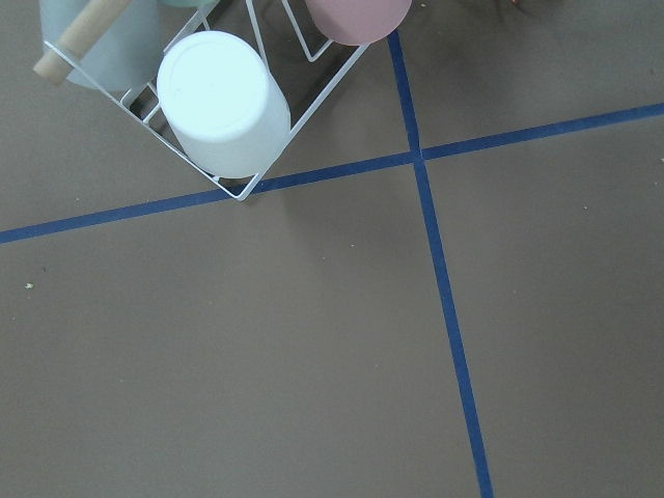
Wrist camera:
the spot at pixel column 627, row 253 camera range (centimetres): 39.4
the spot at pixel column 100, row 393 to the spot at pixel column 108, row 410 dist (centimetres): 1.6
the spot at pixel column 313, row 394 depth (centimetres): 39.8
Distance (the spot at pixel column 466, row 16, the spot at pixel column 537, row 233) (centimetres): 19.6
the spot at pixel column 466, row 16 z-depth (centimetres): 41.3
